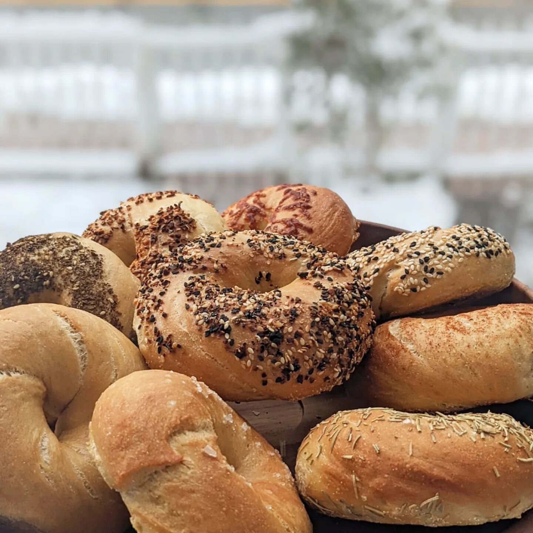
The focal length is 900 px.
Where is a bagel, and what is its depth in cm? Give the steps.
Location: (255, 315)
Edge pixels: (136, 305), (372, 328)
Apparent size = sqrt((372 - 136)^2 + (328 - 305)^2) = 237 px
Real size: about 10.5 cm
Depth = focal length * real size / apparent size = 900 * 10.5 / 237 = 39.9 cm
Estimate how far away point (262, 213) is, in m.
0.493
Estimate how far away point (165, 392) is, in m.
0.350
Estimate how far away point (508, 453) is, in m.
0.360
